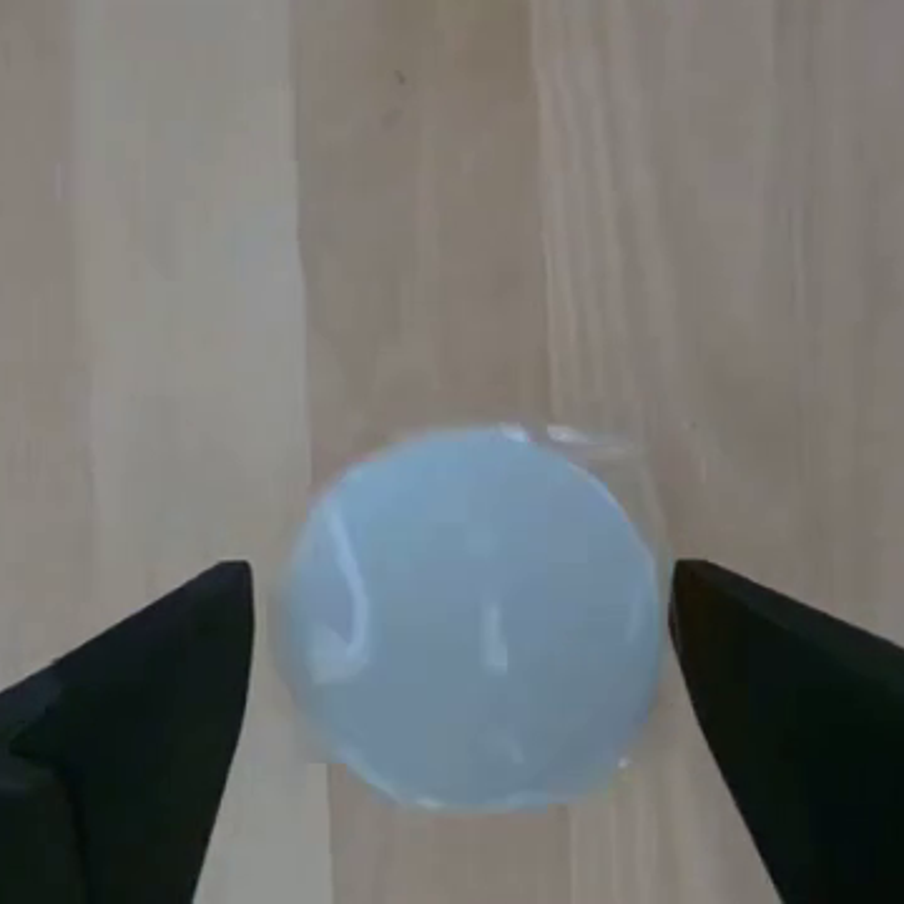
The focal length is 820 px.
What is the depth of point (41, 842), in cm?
5.6
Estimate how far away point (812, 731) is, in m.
0.077
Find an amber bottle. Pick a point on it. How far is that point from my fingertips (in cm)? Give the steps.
Where the fingertips would meet: at (469, 603), depth ≈ 11.0 cm
Amber bottle: at (468, 616), depth ≈ 9.1 cm
Forward = object depth - fingertip depth = 9.1 - 11.0 = -1.9 cm
Right of the fingertips ≈ -0.2 cm
Down from the fingertips ≈ -0.2 cm
Total distance = √(forward² + right² + down²) = √((-1.9)² + (-0.2)² + (-0.2)²) = 1.9 cm
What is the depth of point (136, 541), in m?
0.166
